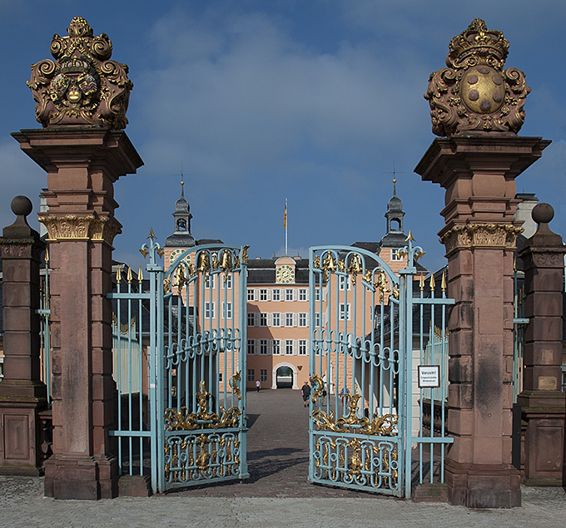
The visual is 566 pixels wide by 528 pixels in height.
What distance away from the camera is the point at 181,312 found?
855 cm

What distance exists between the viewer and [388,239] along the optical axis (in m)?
49.7

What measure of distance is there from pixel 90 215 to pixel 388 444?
4.55 meters

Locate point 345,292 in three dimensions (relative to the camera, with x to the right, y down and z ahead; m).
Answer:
(0.80, 0.36, 8.65)

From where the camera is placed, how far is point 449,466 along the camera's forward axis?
26.4ft

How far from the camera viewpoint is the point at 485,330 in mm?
7922

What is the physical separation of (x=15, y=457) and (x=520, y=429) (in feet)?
22.8

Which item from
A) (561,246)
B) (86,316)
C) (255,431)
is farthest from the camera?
(255,431)

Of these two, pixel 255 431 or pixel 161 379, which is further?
pixel 255 431

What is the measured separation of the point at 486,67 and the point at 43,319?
24.5 ft

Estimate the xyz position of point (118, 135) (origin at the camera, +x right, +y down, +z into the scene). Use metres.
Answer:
(-1.96, -1.53, 8.05)

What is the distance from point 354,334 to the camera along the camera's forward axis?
27.9ft

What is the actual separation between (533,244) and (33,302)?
7.40 m

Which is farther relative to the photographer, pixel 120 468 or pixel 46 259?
pixel 46 259

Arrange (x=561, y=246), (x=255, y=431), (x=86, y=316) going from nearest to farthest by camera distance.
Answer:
(x=86, y=316)
(x=561, y=246)
(x=255, y=431)

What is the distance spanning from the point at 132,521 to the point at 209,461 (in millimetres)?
1880

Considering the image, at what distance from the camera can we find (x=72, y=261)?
8078 millimetres

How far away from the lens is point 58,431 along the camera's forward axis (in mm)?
8047

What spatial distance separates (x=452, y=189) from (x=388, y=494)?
12.5 ft

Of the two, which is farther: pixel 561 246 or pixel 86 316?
pixel 561 246

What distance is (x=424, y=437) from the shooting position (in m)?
7.97

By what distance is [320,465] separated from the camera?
870 cm

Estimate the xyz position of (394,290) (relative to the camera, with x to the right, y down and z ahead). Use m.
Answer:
(1.39, 0.33, 8.41)
